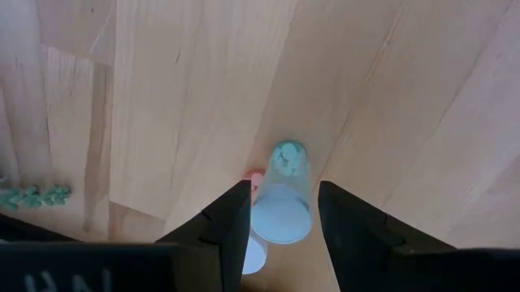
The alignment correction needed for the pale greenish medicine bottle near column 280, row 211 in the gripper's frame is 0.3 centimetres left and 0.4 centimetres down.
